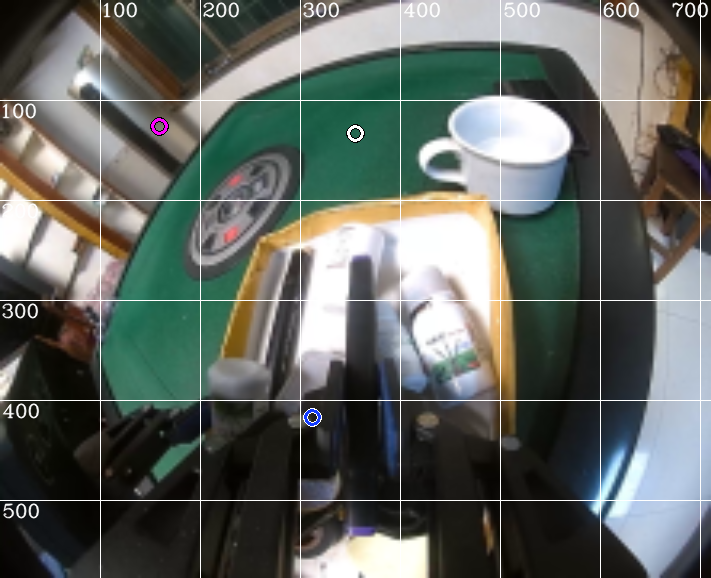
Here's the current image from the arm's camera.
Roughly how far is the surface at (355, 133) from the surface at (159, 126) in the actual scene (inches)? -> 76.0 inches
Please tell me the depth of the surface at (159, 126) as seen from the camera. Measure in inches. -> 47.7 inches
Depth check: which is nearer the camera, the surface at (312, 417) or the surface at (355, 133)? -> the surface at (312, 417)
